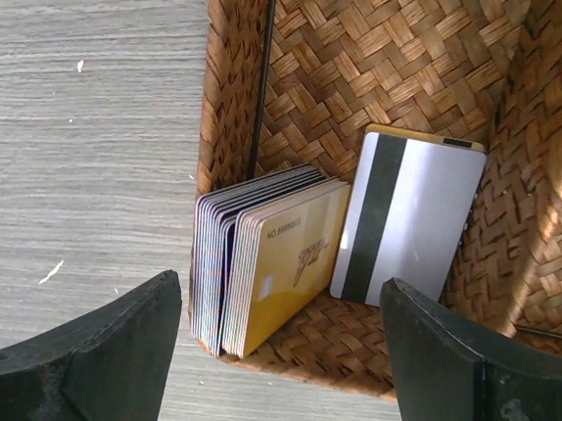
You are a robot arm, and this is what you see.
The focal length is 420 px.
**Along the approach direction, how far must the gripper still advance to reach the wicker basket seen at (497, 72)?**
The wicker basket seen at (497, 72): 8.9cm.

**how far left-right is the wicker basket seen at (497, 72) relative to the hand**
Approximately 9.4cm right.

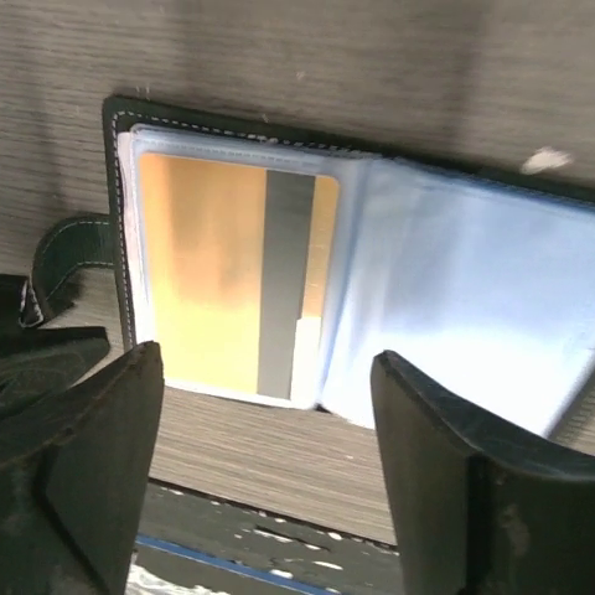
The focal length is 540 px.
**Along the approach direction, how far must the gripper still advance to reach the tan-orange credit card seen at (239, 220)?**
The tan-orange credit card seen at (239, 220): 3.1cm.

**how far left-right is the tan-orange credit card seen at (239, 220) relative to the hand**
Approximately 0.7cm left.

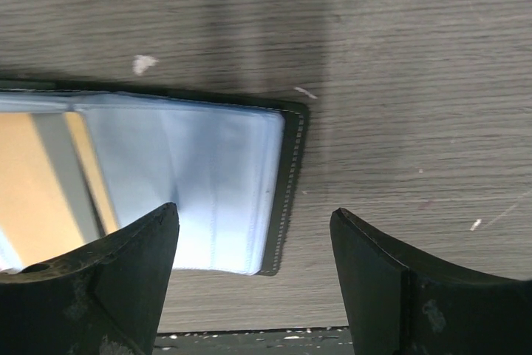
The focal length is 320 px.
**Along the approach direction, how far must the gripper still advance to reach the tan-orange credit card seen at (24, 153)?**
The tan-orange credit card seen at (24, 153): 0.6cm.

**how far left-right is the tan-orange credit card seen at (24, 153) relative to the hand**
Approximately 9.2cm left.

